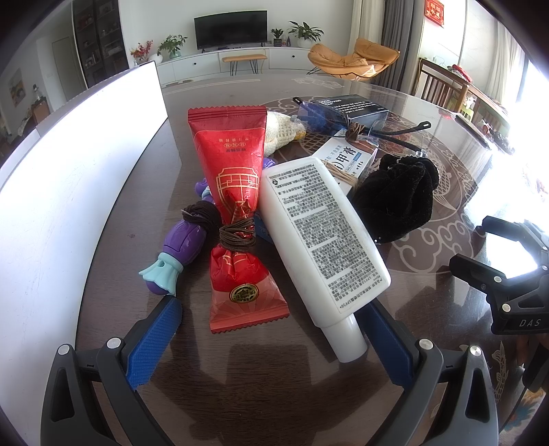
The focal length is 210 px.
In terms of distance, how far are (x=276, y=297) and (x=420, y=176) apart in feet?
0.372

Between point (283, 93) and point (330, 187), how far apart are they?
0.291 m

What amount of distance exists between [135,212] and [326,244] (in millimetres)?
152

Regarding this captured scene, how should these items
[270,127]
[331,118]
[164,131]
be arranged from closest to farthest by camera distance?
[270,127] → [331,118] → [164,131]

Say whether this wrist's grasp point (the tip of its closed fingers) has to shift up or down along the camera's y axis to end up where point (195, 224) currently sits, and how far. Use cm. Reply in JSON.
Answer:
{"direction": "up", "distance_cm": 4.3}

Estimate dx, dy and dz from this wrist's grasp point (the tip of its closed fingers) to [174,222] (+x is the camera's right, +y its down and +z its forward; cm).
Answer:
(-7.0, -4.6, 1.3)

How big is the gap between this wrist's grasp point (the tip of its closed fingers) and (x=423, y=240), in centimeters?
12.7

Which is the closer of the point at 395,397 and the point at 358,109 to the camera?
the point at 395,397

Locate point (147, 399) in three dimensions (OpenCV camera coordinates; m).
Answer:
(-0.069, 0.090, 0.078)

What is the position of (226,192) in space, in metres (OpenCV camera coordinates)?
(-0.020, -0.021, 0.094)

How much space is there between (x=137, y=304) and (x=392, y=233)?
6.27 inches

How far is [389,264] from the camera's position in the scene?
0.125m

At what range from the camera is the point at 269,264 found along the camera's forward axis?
0.127m

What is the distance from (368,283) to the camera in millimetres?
89

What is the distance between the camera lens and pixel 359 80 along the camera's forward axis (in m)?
1.314

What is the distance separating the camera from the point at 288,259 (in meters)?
0.095

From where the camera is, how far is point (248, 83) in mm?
342

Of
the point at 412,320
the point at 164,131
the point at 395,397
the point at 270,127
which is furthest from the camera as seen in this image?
the point at 164,131

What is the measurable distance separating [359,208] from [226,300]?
3.52 inches

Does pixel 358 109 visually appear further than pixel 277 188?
Yes

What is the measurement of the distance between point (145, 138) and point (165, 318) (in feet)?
0.723

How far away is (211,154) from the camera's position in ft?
0.312

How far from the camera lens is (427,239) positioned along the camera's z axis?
13.7 centimetres

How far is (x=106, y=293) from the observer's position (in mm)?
112

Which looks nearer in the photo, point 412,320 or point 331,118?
point 412,320

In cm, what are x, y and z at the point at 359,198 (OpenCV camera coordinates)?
(5.3, -2.4, 11.6)

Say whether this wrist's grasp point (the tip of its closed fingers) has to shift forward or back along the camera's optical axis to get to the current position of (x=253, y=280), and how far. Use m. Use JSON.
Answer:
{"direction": "back", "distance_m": 0.036}
